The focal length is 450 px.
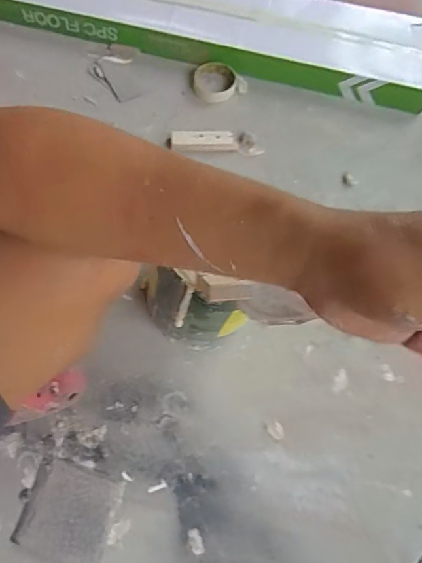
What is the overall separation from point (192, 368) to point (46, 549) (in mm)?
313

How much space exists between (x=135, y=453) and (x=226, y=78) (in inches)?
28.91

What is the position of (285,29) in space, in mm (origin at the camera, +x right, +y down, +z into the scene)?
(141, -509, 962)

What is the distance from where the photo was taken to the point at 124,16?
92.2 centimetres

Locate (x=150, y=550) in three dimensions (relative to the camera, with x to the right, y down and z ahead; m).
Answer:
(-0.082, 0.355, 0.586)

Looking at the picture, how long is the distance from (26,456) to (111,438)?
0.401ft

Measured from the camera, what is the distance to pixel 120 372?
667 mm

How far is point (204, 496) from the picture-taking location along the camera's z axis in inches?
24.59

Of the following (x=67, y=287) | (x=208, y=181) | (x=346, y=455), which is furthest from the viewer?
(x=346, y=455)

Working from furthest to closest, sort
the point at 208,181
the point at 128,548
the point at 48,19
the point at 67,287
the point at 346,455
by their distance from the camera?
the point at 48,19 > the point at 346,455 > the point at 128,548 > the point at 67,287 > the point at 208,181

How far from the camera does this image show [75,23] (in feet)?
2.97

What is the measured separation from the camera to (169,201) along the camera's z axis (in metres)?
0.24

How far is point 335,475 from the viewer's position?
0.67 m

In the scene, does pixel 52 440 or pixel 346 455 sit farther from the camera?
pixel 346 455

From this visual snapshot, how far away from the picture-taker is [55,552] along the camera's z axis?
560 millimetres

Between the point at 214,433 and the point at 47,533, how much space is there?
0.26m

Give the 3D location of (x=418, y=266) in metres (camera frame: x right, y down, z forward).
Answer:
(0.080, -0.006, 0.199)

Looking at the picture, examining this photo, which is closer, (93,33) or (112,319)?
(112,319)

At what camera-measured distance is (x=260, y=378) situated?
0.71m

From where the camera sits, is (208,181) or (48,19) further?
(48,19)

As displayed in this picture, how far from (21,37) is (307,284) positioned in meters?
0.99

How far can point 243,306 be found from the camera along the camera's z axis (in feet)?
1.56

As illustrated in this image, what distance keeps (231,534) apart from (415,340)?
19.16 inches
